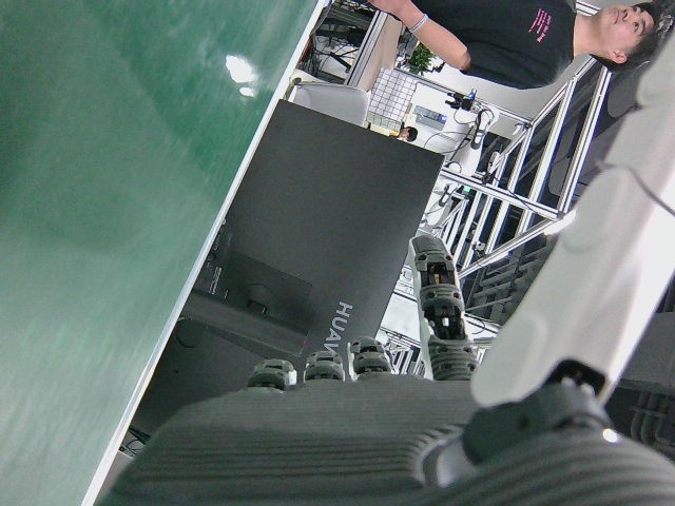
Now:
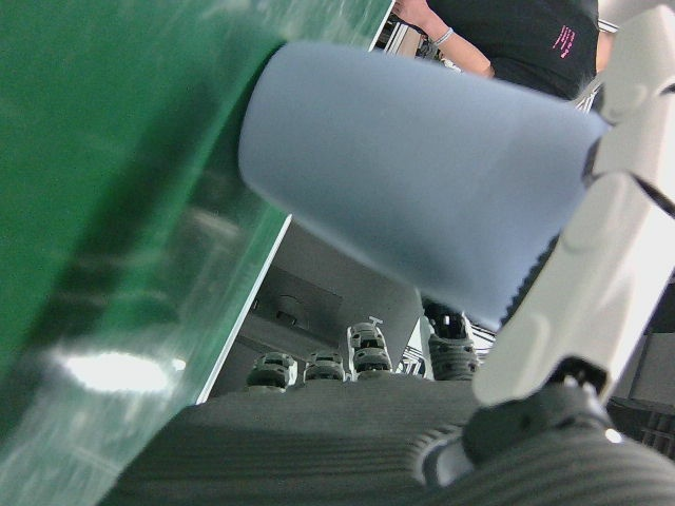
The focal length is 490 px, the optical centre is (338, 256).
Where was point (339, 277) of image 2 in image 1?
[308, 264]
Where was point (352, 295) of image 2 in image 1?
[322, 282]
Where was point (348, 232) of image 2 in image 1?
moved
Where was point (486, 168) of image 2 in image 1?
moved
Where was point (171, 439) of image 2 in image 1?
on the gripper
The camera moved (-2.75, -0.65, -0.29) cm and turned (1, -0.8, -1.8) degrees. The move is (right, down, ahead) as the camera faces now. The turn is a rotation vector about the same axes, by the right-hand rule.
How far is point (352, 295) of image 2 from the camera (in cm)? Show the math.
In image 1: (322, 282)
Lens distortion: small
Without the rotation = (322, 282) rotated by (-1, 0.8, 1.8) degrees = (328, 290)
Parallax in x = 328 − 352 = -24 px
Pixels from centre = 328 − 338 = -10 px
Depth = (focal length × move right − pixels from centre × move ahead) / parallax = (490 × (-2.75) − (-10) × (-0.29)) / (-24) = (-1347.5 − 2.9) / (-24) = -1350.4 / (-24) = 56.3 cm
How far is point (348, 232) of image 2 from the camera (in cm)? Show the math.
In image 1: it moved, so can't triangulate
Depth by eye ≈ 12.4 cm
